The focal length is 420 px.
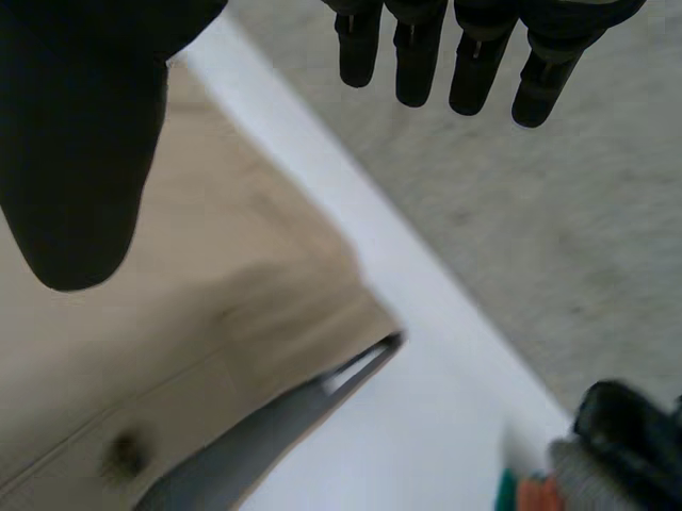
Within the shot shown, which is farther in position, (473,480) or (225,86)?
(225,86)

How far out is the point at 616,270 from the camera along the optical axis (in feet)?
1.778

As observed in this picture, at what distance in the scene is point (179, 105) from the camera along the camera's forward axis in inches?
16.99

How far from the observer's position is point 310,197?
1.620 ft

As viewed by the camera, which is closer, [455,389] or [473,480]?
[473,480]

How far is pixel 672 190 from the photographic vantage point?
500mm

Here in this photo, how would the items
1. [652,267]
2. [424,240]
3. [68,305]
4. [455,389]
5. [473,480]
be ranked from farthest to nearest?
[424,240] > [652,267] > [455,389] > [473,480] > [68,305]

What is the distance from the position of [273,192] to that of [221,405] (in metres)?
0.251

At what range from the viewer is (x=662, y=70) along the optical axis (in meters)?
0.488

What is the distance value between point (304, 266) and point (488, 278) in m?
0.349

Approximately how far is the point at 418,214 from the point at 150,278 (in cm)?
47.0

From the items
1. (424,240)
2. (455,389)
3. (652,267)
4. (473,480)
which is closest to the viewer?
(473,480)

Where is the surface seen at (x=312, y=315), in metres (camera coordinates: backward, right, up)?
(-0.348, -0.020, -0.053)

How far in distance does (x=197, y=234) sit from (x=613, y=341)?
0.546m

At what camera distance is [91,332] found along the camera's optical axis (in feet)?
0.731

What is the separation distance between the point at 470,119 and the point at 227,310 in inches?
18.51

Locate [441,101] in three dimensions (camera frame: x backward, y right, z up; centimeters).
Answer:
(-61.8, 15.4, 22.2)

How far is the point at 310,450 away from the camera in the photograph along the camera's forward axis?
0.864ft

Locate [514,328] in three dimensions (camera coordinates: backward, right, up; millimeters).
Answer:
(-617, 261, -113)

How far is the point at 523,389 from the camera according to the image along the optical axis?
1.812 ft

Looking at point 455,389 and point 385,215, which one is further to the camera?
point 385,215

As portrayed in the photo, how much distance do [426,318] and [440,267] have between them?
0.570 feet

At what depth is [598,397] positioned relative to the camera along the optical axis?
12.31 inches
